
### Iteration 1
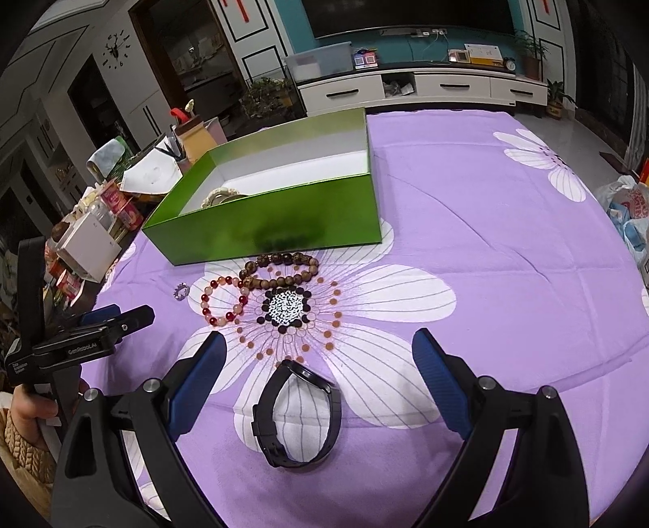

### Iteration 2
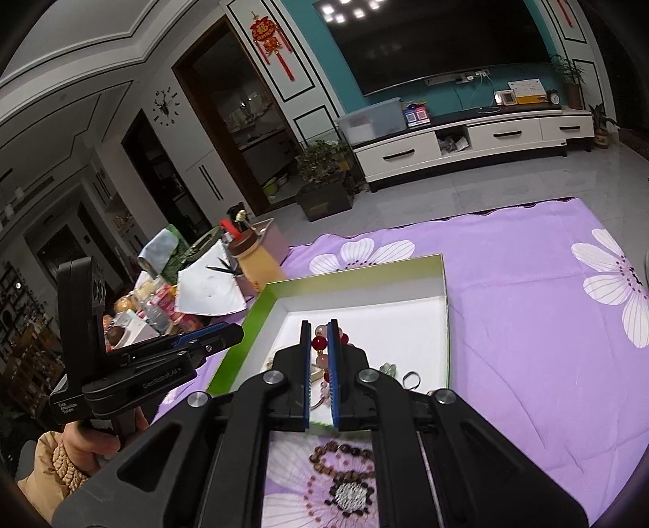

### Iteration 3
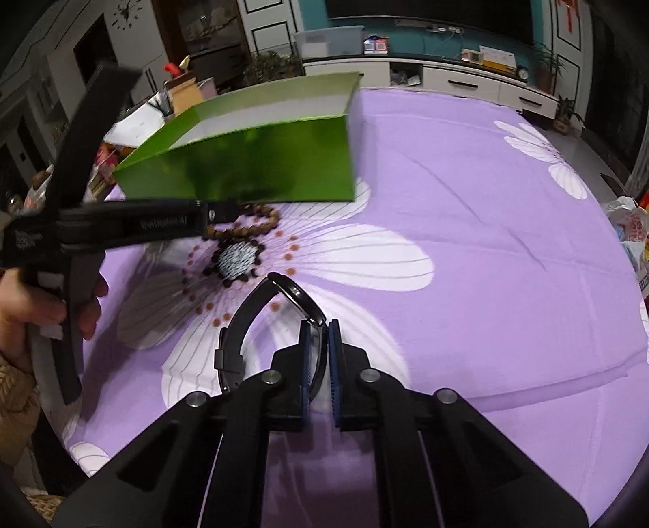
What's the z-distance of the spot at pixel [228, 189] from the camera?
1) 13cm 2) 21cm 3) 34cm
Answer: 2)
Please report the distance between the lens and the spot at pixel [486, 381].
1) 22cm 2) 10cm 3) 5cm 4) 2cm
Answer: 2)
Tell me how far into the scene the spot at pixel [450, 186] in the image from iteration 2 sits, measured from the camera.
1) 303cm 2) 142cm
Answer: 2)
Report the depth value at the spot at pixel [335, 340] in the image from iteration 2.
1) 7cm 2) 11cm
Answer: 2)
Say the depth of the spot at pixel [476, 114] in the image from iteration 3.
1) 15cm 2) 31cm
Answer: 2)
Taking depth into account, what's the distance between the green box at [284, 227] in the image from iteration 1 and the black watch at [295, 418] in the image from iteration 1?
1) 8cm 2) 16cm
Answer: 2)
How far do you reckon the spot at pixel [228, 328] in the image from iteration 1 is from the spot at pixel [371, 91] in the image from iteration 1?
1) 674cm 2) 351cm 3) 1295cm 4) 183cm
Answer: 4)
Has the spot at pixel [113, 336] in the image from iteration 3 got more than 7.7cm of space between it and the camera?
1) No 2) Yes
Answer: 2)
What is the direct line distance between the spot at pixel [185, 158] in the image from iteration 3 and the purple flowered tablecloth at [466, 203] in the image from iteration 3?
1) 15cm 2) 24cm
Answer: 2)
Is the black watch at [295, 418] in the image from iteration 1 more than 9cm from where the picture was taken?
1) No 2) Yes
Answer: 2)
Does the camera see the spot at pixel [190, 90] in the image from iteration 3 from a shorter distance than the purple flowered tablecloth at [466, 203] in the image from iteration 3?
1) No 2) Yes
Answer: 1)
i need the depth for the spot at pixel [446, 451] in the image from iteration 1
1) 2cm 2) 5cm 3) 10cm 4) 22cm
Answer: 3)
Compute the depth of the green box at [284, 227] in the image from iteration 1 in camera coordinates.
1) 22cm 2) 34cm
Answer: 1)
